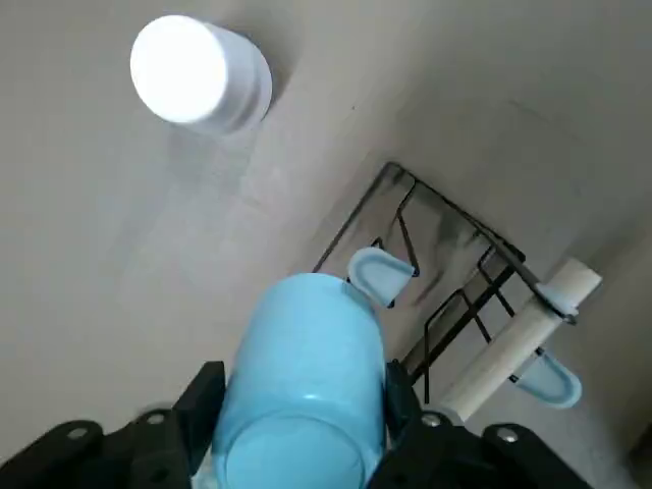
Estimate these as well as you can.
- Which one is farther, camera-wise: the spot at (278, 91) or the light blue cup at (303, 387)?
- the spot at (278, 91)
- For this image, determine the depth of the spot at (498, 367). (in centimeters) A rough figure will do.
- 15 cm
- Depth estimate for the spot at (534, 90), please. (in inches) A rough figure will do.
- 11 in
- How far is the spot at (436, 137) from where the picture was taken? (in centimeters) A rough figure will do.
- 30 cm
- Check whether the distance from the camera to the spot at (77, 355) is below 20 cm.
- no
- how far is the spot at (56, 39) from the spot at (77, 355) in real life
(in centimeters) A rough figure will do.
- 27 cm
